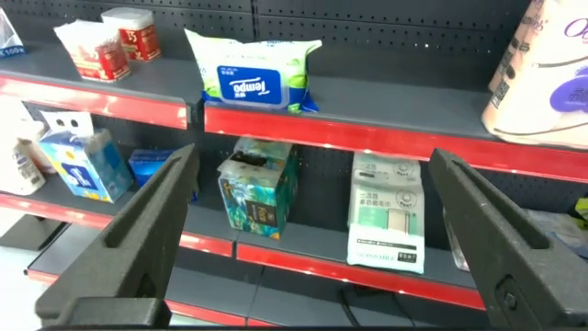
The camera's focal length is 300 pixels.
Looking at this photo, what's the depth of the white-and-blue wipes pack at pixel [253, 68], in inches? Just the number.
16.3
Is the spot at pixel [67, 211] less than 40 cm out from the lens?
no
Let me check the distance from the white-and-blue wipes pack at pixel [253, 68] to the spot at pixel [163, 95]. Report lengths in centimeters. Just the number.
16.7
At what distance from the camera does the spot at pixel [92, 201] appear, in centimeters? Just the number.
82.7
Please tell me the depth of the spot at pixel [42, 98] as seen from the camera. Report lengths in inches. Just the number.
20.8
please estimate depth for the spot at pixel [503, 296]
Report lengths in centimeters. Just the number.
8.1
